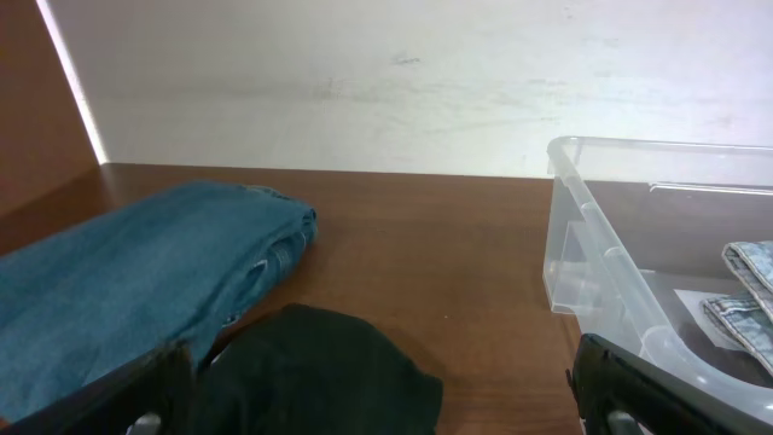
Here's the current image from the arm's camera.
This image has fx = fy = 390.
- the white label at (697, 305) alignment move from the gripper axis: right: 0.281m, then down: 0.154m
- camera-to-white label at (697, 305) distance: 0.353m
